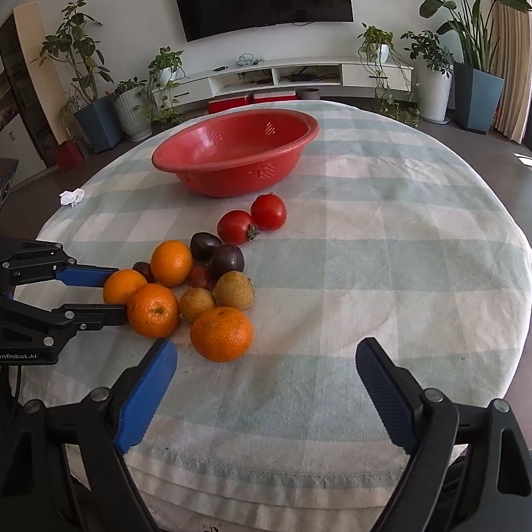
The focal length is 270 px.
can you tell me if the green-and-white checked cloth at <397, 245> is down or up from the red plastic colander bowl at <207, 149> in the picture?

down

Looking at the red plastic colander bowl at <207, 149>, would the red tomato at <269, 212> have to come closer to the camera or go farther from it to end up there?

farther

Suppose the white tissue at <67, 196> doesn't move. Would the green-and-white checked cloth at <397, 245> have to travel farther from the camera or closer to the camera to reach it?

farther

